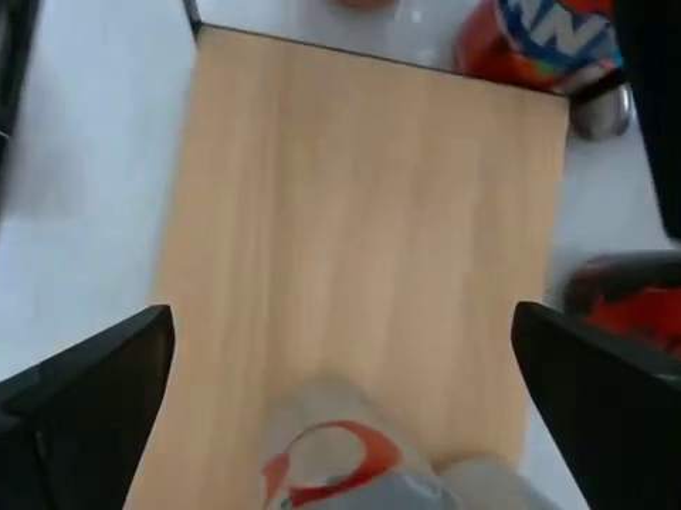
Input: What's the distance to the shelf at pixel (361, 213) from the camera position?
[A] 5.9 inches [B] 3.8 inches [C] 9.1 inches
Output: C
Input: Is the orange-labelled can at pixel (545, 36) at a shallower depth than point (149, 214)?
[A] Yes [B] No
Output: A
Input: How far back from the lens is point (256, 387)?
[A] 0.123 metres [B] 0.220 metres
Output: B
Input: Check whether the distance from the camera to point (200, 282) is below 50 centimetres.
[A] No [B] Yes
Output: B
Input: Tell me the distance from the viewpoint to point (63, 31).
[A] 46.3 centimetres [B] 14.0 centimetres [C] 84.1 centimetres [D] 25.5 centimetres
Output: D
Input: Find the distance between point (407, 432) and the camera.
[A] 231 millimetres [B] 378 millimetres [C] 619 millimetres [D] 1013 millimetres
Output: A
